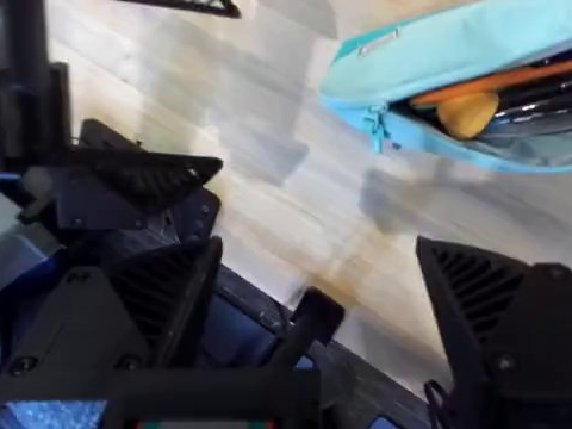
What is the true 3D distance from the bag at x=498, y=89 to point x=350, y=281? [cm] Roughly is fine.
Answer:
22
Need depth of the bag at x=498, y=89 from the camera. [cm] Roughly is fine.
Answer:
29
Work out how far point x=231, y=165 is from the camera's viewpoint. [cm] Roughly is fine.
Answer:
46
I'm trying to figure out if point x=446, y=62 or point x=315, y=151 is closer to the camera. Which?
Answer:
point x=446, y=62
In this picture, how far from the camera is point x=409, y=253? [cm] Roughly is fine.
Answer:
40
Straight-line distance, point x=409, y=253 to point x=231, y=165? [cm] Roughly is fine.
Answer:
20
Give me the depth of point x=350, y=281. [cm] Roughly is fine.
Answer:
43
Depth estimate for point x=436, y=343, please. [cm] Roughly is fine.
Answer:
41
